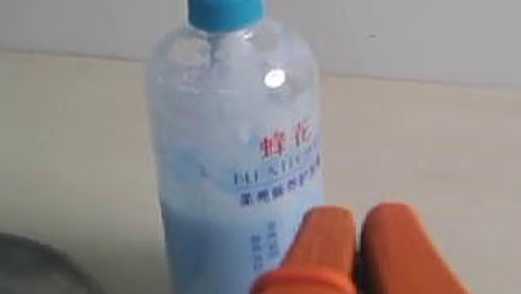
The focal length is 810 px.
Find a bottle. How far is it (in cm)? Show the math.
Location: (233, 80)
Endpoints: (151, 126), (318, 101)
Span in pixels = √((318 − 151)² + (126 − 101)²) = 169 px
True span ≈ 8.0 cm
Depth = focal length × true span ÷ span in pixels = 810 × 8.0 ÷ 169 = 38.3 cm
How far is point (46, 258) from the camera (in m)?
0.50
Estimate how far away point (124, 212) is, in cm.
56.3
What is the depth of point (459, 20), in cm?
67.6
